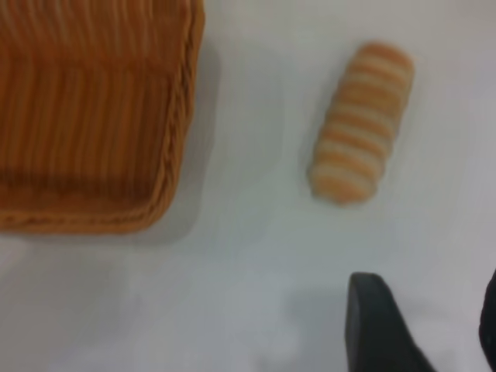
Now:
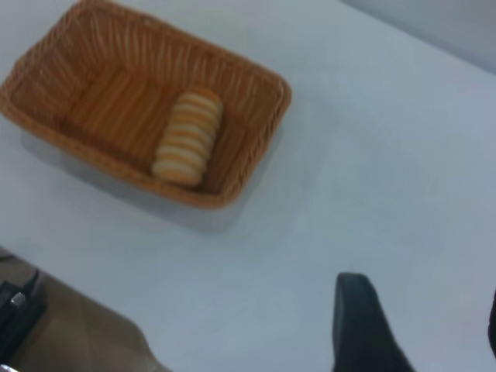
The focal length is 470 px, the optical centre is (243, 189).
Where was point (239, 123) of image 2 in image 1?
[155, 68]
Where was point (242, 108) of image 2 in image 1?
[149, 47]
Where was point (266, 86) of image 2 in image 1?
[163, 3]
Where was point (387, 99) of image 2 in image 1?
out of view
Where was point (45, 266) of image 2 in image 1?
out of view
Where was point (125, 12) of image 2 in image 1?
out of view
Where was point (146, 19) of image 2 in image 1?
out of view
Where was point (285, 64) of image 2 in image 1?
out of view
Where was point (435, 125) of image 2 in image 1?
out of view
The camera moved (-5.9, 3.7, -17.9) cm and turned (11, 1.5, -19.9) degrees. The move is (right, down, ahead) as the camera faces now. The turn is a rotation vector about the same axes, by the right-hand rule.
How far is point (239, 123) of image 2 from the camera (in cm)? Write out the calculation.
Match in image 1: (155, 68)
Lens distortion: small
Without the rotation = (155, 68) rotated by (-11, -1.5, 19.9) degrees = (176, 135)
Parallax in x = 176 - 239 = -63 px
Pixels from centre = 176 - 243 = -67 px
Depth = (focal length * move right - pixels from centre * move ahead) / parallax = (470 * (-5.9) - (-67) * (-17.9)) / (-63) = (-2773 - 1199.3) / (-63) = -3972.3 / (-63) = 63.1 cm
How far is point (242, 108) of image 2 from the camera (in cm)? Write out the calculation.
Match in image 1: (149, 47)
Lens distortion: small
Without the rotation = (149, 47) rotated by (-11, -1.5, 19.9) degrees = (178, 115)
Parallax in x = 178 - 242 = -64 px
Pixels from centre = 178 - 243 = -65 px
Depth = (focal length * move right - pixels from centre * move ahead) / parallax = (470 * (-5.9) - (-65) * (-17.9)) / (-64) = (-2773 - 1163.5) / (-64) = -3936.5 / (-64) = 61.5 cm
